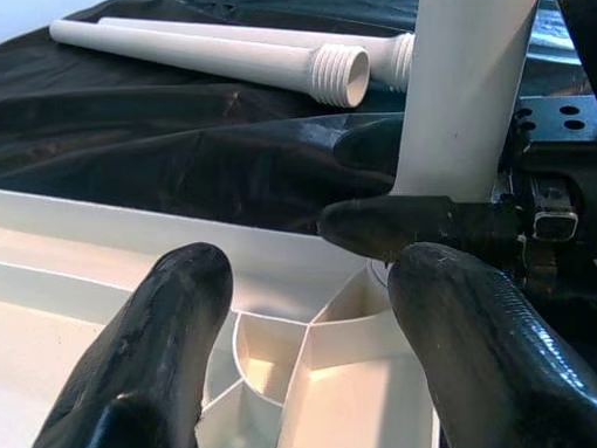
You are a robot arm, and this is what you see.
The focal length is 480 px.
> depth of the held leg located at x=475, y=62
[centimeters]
14.9
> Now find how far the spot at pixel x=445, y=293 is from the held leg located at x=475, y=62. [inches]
3.8
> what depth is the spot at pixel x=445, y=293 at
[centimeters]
8.0
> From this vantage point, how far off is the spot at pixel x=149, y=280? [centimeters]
8.1
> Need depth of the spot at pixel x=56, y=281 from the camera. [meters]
0.219
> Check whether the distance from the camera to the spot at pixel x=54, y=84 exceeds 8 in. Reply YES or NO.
YES.
